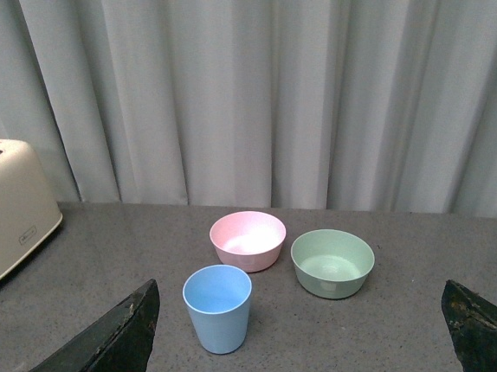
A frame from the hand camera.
Give me the fingertip distance to the light blue tapered plastic cup. Answer in inches. Leave out the unit.
13.5
